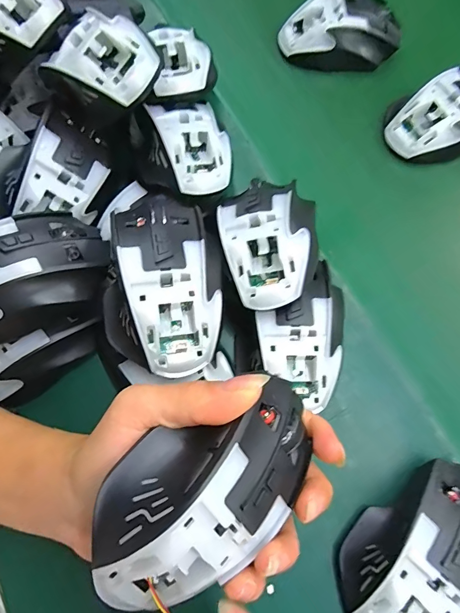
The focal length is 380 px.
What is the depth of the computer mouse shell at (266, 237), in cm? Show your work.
Edges: (261, 180), (261, 311)
Actual size ~ 8.7 cm
Size in pixels = 311 - 180 = 131 px
Depth = focal length * actual size / size in pixels = 380 * 8.7 / 131 = 25.2 cm
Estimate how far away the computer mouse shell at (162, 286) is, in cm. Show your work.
Edges: (171, 198), (157, 376)
Actual size ~ 11.1 cm
Size in pixels = sqrt((171 - 157)**2 + (376 - 198)**2) = 179 px
Depth = focal length * actual size / size in pixels = 380 * 11.1 / 179 = 23.6 cm
